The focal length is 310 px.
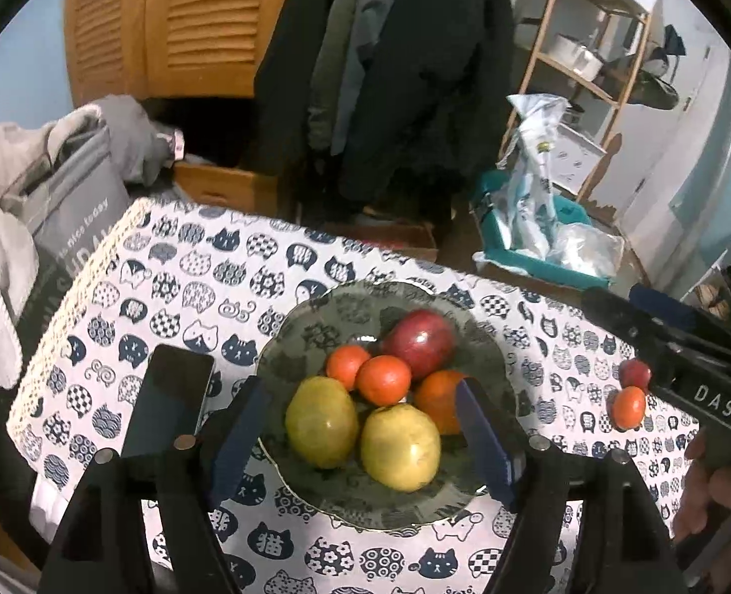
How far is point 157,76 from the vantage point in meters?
0.460

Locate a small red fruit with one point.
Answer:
[635,374]

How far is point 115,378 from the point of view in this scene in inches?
9.56

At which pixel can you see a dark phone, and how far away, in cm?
[172, 402], 24.5 cm

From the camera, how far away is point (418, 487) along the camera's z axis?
0.714ft

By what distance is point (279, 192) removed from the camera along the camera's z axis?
72.2 cm

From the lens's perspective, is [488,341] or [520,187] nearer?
[488,341]

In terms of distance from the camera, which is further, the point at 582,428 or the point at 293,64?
the point at 293,64

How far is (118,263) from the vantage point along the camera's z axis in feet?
0.997

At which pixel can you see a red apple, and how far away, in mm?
(421, 344), 276 mm

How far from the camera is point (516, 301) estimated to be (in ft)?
1.234

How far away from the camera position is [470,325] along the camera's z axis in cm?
31.3

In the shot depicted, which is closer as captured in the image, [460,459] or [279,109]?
[460,459]

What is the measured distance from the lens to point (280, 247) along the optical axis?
0.366 meters

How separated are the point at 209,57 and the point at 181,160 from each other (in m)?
0.333

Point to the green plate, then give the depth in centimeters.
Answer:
(313, 321), 33.8 centimeters

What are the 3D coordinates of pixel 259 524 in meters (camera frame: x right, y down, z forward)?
(-0.090, 0.195, 0.200)

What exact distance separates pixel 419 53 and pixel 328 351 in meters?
0.437

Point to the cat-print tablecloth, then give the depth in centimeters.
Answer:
[187,281], 32.6 centimeters

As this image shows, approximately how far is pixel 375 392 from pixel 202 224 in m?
0.310

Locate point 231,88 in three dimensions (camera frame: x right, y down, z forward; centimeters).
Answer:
(-28.5, -44.7, 50.2)

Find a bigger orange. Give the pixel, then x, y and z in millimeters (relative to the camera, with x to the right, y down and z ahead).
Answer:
(438, 402), at (65, 93, 256)

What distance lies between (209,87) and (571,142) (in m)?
0.864
